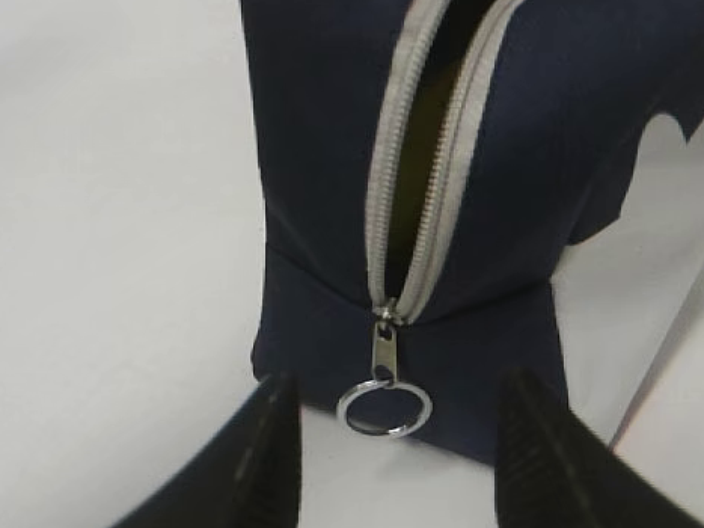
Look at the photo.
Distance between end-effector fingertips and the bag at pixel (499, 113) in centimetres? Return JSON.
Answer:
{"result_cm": 8}
